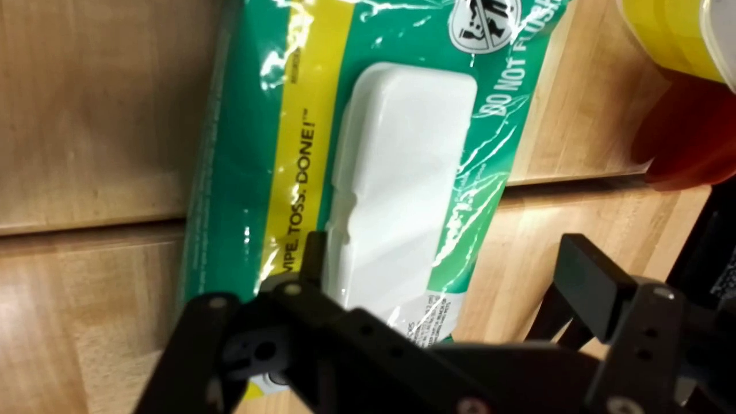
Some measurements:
sensor-to-disinfecting wipes pack at (247, 144) distance: 139 millimetres.
far object the spot at (652, 126) vs the spot at (305, 298): The spot at (652, 126).
distance from camera to the spot at (562, 177): 294 millimetres.
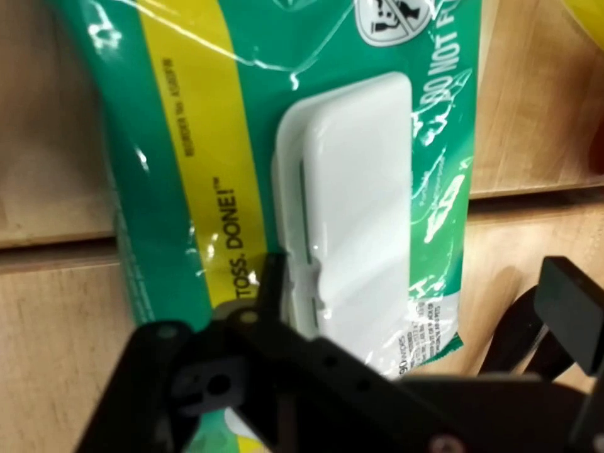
sensor-to-disinfecting wipes pack at (257, 126) distance: 153 millimetres.
far object the spot at (502, 307) vs the spot at (492, 403): The spot at (502, 307).
distance from camera to the spot at (100, 331): 215 millimetres.
